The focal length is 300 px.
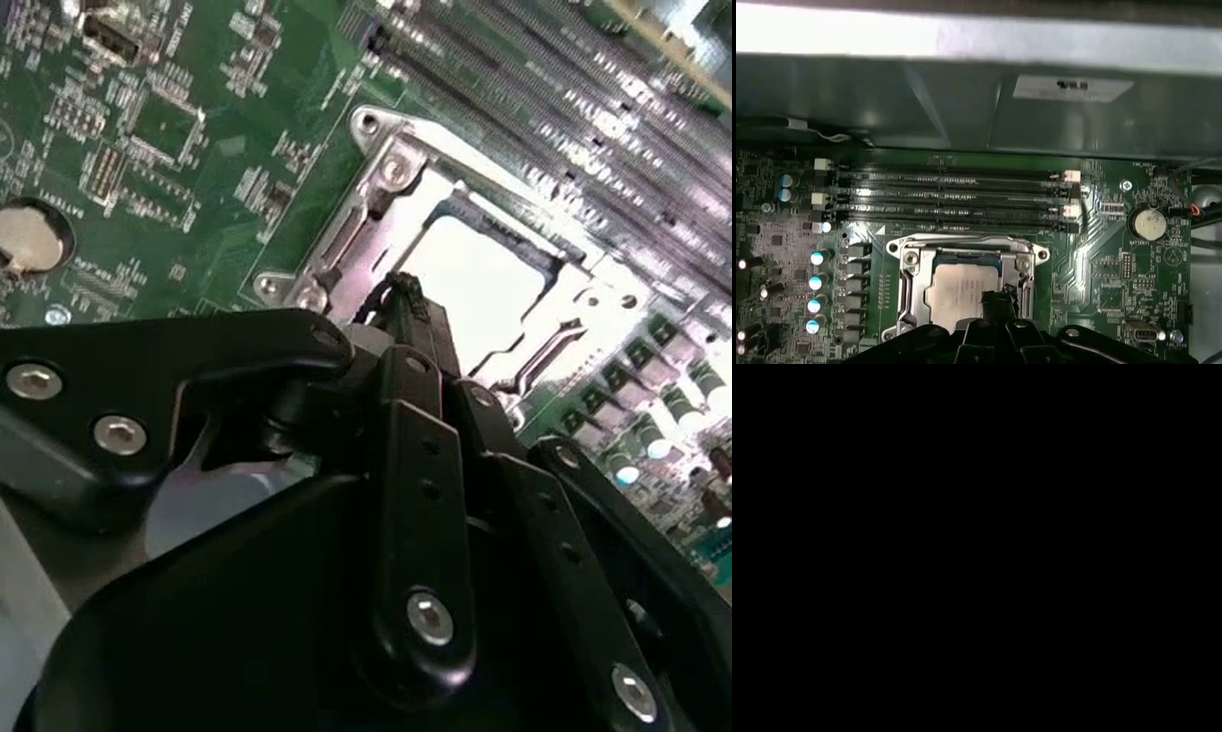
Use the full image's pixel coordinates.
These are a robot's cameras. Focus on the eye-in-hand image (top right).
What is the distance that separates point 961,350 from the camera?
8.8cm

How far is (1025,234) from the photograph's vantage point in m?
0.193

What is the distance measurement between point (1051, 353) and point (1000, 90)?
0.082 meters

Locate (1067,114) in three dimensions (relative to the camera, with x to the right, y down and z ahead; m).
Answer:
(0.033, -0.026, 0.111)

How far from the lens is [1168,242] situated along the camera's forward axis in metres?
0.195

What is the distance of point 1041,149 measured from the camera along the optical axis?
7.26 inches

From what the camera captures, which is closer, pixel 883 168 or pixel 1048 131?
pixel 1048 131

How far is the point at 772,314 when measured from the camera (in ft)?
0.623

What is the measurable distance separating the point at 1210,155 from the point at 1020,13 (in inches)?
7.34

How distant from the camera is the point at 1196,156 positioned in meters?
0.181

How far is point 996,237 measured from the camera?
0.191m

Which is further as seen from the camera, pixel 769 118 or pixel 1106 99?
pixel 769 118

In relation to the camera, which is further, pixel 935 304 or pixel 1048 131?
pixel 935 304

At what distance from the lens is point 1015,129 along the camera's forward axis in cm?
14.0

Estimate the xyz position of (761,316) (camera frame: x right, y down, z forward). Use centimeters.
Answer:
(-13.8, 8.4, 19.1)

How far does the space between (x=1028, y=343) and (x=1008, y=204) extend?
10.1 centimetres

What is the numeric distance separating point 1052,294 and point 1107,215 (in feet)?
0.205
